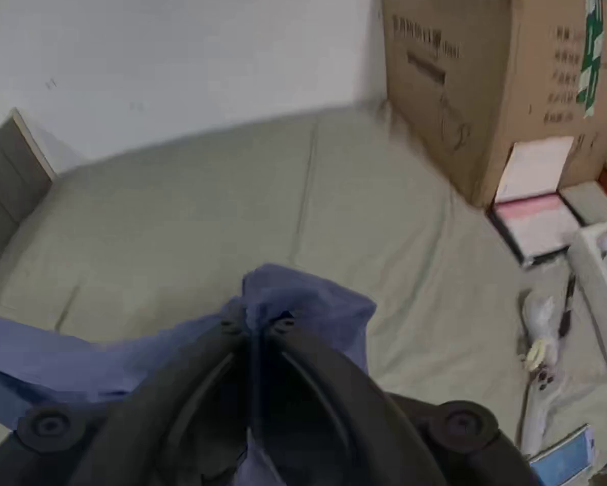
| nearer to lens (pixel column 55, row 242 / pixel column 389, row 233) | pixel column 389, row 233 |
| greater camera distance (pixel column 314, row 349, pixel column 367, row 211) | pixel column 367, row 211 |
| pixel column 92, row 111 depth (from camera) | 826mm |
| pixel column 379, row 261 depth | 526mm |
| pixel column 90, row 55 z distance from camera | 662mm |
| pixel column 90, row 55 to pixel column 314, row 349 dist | 1149mm |
